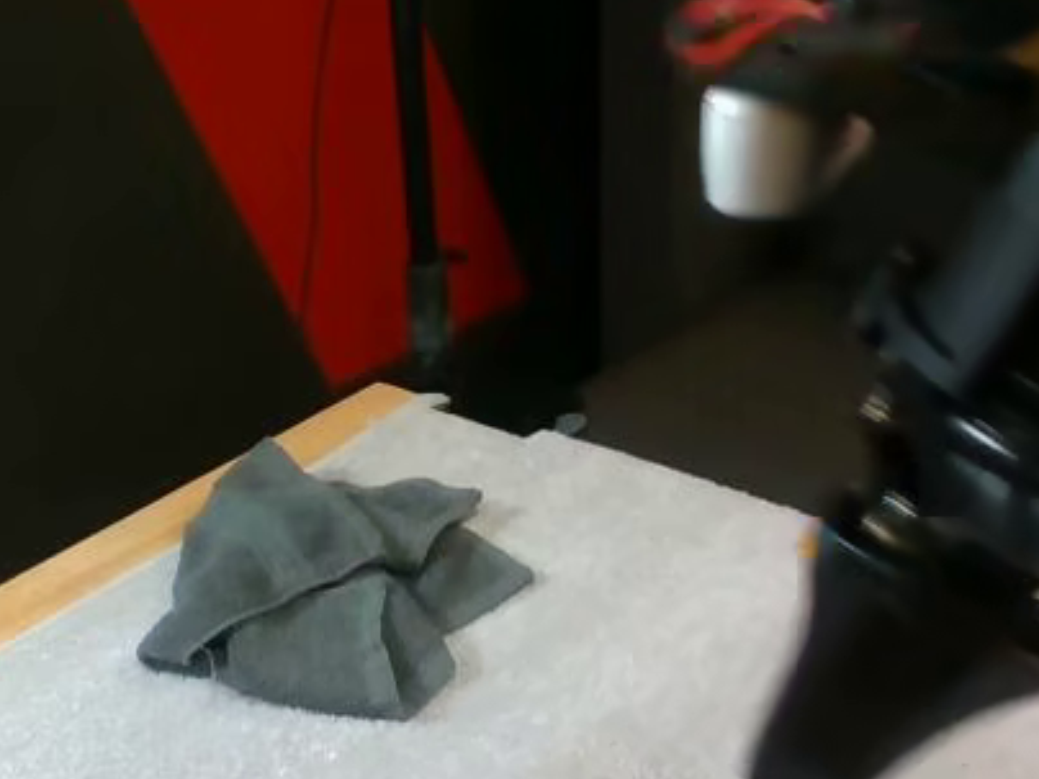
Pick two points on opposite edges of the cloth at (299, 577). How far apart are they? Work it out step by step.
Physical size ≈ 14.9 cm
Edges: (184, 550), (469, 619)
Size in pixels = √((469 − 184)² + (619 − 550)²) = 293 px
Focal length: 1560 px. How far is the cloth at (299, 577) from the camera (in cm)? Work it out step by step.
Depth = focal length × physical size / size in pixels = 1560 × 14.9 / 293 = 79.3 cm
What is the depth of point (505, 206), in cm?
175.1
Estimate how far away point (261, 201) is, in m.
1.534
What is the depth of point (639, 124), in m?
1.667
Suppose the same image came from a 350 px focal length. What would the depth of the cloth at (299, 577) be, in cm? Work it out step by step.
Depth = focal length × physical size / size in pixels = 350 × 14.9 / 293 = 17.8 cm
